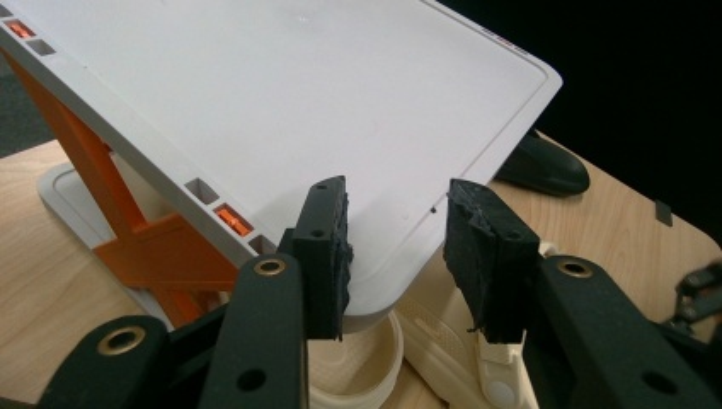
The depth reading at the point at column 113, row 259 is 0.21 m.
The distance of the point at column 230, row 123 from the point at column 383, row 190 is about 0.06 m.
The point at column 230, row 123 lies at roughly 0.13 m from the camera.
